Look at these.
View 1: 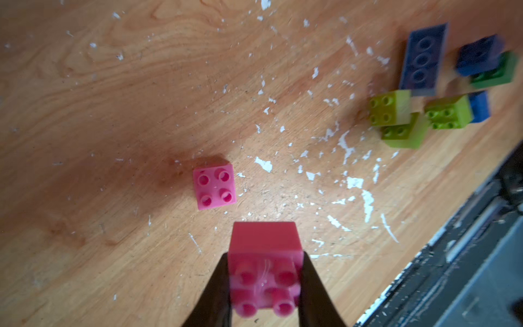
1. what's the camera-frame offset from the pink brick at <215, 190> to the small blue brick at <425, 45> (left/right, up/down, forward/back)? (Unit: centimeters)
right: 21.5cm, up: 13.8cm and forward: 4.7cm
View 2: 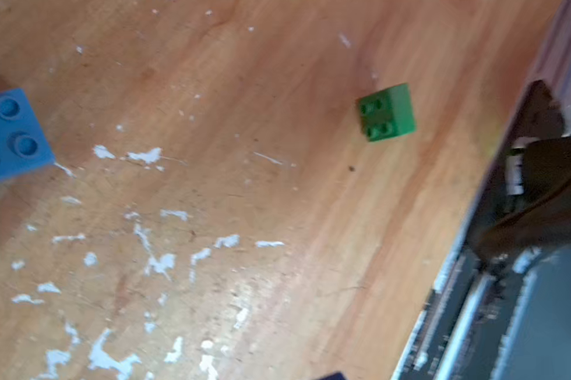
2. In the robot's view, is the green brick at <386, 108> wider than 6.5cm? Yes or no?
no
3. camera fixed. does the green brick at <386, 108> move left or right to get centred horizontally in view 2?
left
